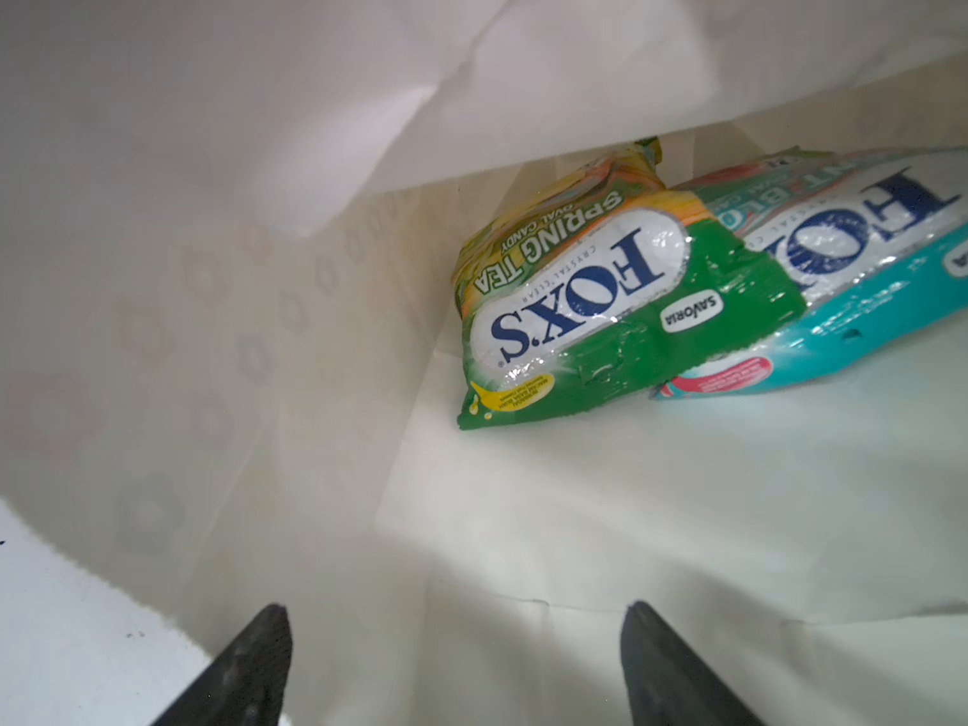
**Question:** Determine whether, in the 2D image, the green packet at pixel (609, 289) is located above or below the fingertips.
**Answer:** Above

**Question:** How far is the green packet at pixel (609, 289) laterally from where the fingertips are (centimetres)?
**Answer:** 5.9 centimetres to the right

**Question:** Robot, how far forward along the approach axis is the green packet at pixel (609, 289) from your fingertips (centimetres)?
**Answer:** Roughly 10.2 centimetres

